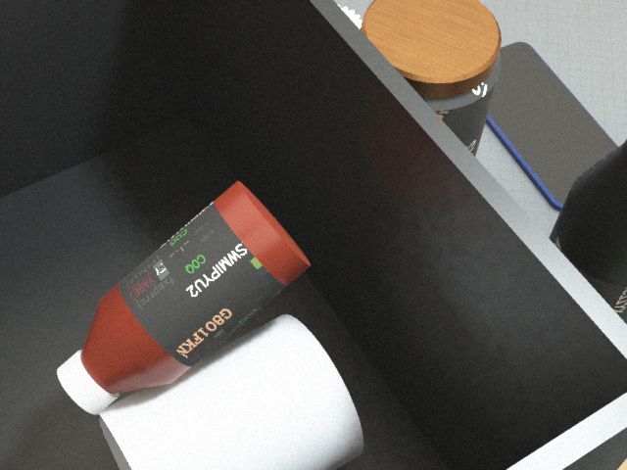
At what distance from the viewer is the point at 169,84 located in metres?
0.649

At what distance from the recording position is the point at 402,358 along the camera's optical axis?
53.7 centimetres

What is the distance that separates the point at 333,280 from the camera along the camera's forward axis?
57.8 centimetres

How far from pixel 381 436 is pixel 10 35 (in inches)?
12.13

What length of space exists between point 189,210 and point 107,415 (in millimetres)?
198

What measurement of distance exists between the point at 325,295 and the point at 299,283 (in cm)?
2.1

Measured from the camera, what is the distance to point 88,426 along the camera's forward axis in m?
0.553

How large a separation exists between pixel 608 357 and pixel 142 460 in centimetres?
21.8

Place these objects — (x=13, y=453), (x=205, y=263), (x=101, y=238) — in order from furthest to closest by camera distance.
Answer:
(x=101, y=238) > (x=13, y=453) > (x=205, y=263)

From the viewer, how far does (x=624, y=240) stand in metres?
0.465

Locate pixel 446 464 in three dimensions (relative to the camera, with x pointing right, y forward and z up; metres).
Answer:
(0.075, 0.548, -0.129)

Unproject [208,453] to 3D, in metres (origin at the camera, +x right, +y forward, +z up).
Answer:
(-0.049, 0.457, -0.103)

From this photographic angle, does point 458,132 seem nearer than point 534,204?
Yes

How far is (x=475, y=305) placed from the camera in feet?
1.415

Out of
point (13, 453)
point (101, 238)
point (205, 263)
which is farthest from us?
point (101, 238)

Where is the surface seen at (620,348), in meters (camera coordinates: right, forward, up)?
(0.110, 0.349, -0.041)

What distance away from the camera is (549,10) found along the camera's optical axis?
0.768m

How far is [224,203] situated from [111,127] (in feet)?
0.721

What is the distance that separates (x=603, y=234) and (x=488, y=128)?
0.240 metres

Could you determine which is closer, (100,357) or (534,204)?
(100,357)

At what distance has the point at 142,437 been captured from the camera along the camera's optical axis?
0.457 meters

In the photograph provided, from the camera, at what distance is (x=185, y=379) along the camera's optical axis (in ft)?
1.582
